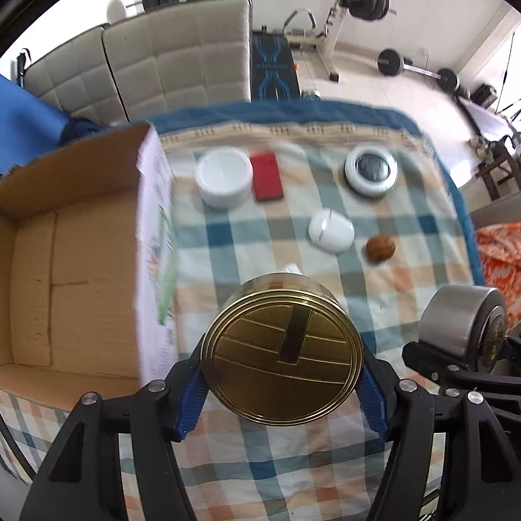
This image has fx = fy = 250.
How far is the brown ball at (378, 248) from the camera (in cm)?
29.3
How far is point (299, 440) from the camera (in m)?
0.225
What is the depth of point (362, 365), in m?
0.090
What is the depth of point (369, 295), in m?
0.271
